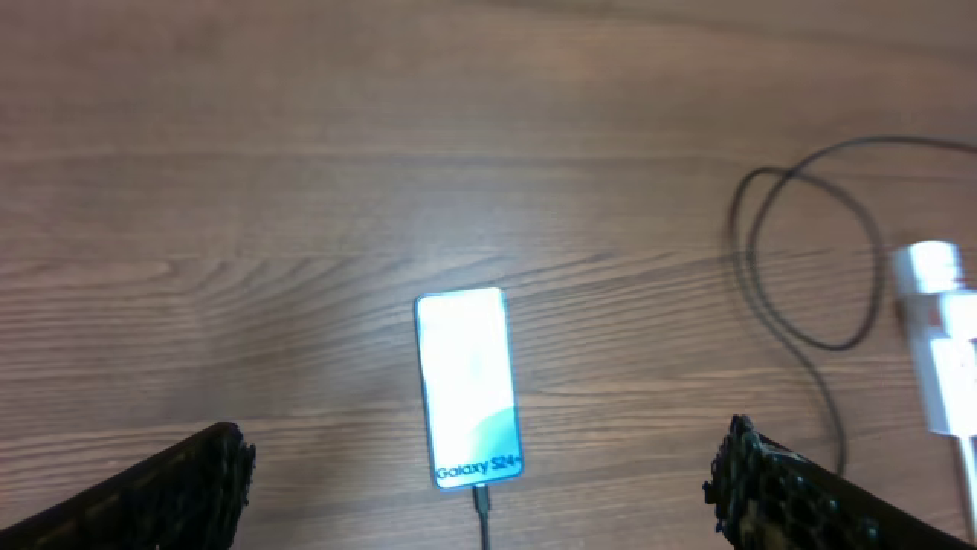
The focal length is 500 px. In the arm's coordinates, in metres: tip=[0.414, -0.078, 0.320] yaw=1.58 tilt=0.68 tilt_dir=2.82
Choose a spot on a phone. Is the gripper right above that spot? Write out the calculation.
Phone: at (463, 327)
Where the gripper would land: (384, 385)
Offset right in the image: about 0.062 m
Offset up in the image: about 0.048 m
Image right, in the arm's axes = (cos(yaw), sin(yaw)) = (cos(1.58), sin(1.58)) = (-0.009, 1.000)
Image up, in the arm's axes = (-sin(yaw), cos(yaw)) = (-1.000, -0.009)
Move = offset right * image right + offset up * image up = 0.062 * (-0.009, 1.000) + 0.048 * (-1.000, -0.009) = (-0.049, 0.062) m
Target = tip + move = (0.414, -0.078) + (-0.049, 0.062) = (0.365, -0.016) m
Length of the move = sqrt((-0.049)^2 + 0.062^2) = 0.079 m
Lined up (within 0.02 m)? 0.079 >= 0.02, so no
